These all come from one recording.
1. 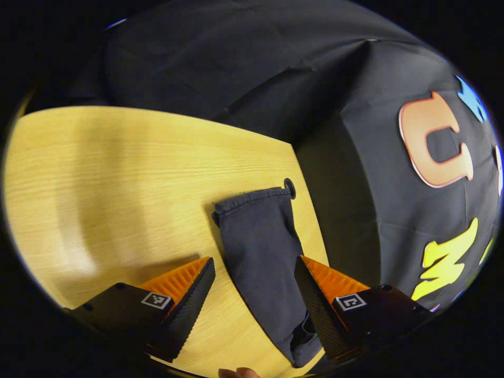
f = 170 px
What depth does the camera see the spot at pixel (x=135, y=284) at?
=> I'd estimate 3.5 inches.
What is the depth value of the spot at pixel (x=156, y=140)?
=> 5.9 inches from the camera.
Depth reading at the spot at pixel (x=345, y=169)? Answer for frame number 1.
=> Estimated at 15.3 inches.
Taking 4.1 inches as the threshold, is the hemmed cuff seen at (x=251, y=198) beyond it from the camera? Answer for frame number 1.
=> Yes
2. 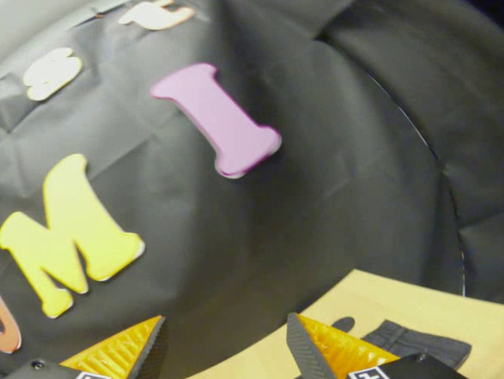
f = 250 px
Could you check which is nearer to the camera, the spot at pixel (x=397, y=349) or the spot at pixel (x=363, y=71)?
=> The spot at pixel (x=397, y=349) is nearer.
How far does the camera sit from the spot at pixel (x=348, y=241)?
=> Estimated at 21.4 inches.
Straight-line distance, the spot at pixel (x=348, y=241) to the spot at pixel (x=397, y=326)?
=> Close to 11.0 inches.
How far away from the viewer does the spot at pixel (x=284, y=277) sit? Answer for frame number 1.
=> Close to 9.1 inches.
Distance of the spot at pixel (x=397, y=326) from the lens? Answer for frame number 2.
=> Roughly 11.1 inches.
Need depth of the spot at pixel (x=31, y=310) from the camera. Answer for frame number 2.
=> It's roughly 13.1 inches from the lens.
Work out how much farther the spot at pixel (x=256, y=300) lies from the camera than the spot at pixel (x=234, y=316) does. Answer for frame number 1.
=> Looks like 1.2 inches.
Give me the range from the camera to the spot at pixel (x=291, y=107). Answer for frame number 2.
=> Somewhere near 21.6 inches.
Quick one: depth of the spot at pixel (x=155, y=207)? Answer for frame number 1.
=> Looks like 5.2 inches.
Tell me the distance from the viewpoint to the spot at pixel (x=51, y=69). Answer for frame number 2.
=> Somewhere near 17.7 inches.
